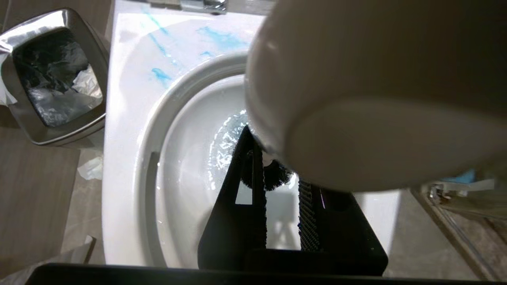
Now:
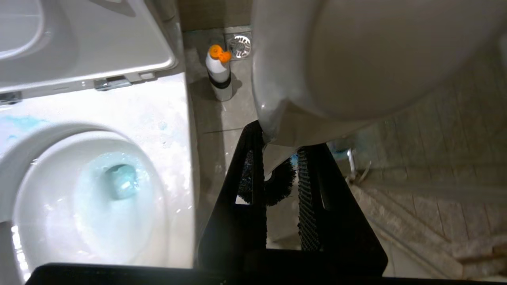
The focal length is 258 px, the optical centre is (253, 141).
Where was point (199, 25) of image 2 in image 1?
out of view
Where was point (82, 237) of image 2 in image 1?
[206, 196]
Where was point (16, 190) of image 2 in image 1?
[173, 119]
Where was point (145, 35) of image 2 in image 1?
out of view
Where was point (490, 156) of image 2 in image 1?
out of view
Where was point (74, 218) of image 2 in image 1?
[203, 172]
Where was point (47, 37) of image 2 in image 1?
out of view
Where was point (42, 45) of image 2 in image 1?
out of view
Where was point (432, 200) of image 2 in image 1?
out of view
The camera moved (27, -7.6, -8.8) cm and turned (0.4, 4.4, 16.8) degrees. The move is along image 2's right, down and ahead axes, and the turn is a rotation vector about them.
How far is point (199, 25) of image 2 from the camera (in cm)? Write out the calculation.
Match in image 1: out of view, so can't triangulate
Depth by eye ≈ 87.9 cm
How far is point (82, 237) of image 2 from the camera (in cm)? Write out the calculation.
Match in image 1: (206, 196)
Lens distortion: small
Without the rotation = (206, 196) rotated by (-0.4, -4.4, -16.8) degrees = (204, 213)
Disparity in x = 204 - 82 = 122 px
Pixels from centre = 204 - 253 = -49 px
Depth = (focal length · move right - pixels from centre · move ahead) / disparity = (258 · 27 - (-49) · (-8.8)) / 122 = (6966 - 431.2) / 122 = 6534.8 / 122 = 53.6 cm
